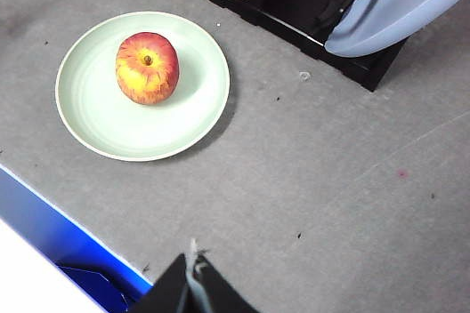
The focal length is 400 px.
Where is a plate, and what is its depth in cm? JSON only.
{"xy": [185, 108], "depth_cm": 46.6}
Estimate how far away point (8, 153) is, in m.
0.460
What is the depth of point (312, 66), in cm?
48.4
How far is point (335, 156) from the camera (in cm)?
44.4
